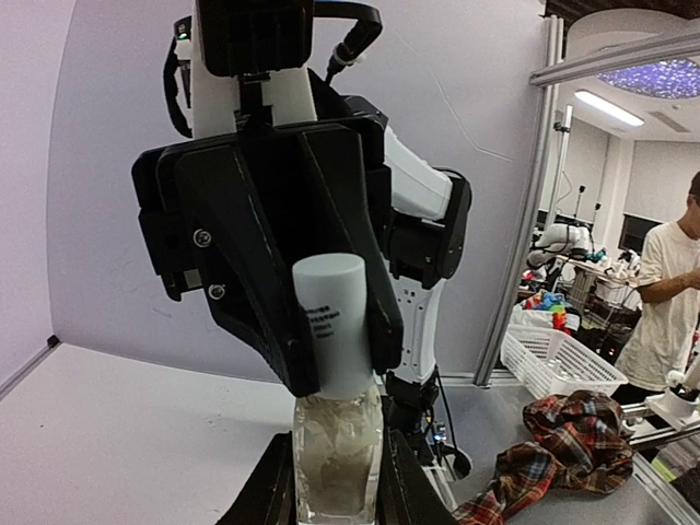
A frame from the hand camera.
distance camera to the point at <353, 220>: 96 mm
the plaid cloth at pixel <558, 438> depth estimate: 526 mm
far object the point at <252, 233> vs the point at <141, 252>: the point at <141, 252>
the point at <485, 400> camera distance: 773 mm
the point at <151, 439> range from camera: 507 mm
